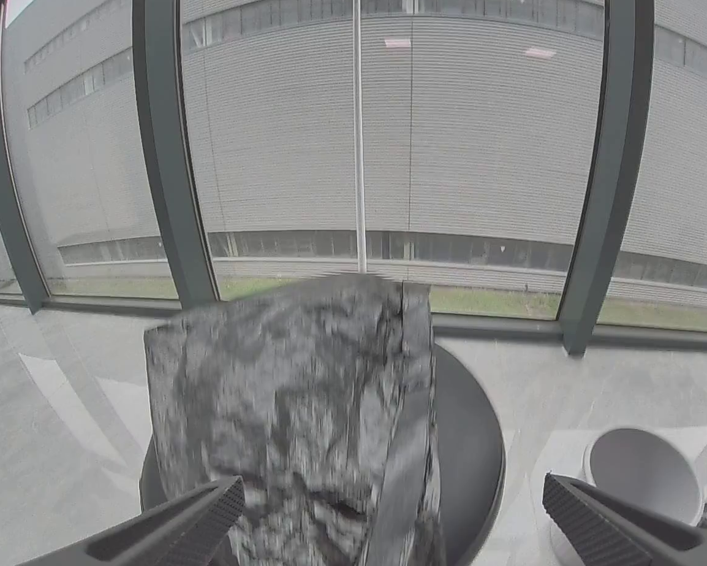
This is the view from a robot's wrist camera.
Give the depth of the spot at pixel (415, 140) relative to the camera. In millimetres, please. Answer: 932 mm
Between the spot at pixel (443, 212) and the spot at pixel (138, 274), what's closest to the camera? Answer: the spot at pixel (443, 212)
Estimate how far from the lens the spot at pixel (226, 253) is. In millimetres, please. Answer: 1236 mm
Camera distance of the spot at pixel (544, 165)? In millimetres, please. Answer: 870 mm
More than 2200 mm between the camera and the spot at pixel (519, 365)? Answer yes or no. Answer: no
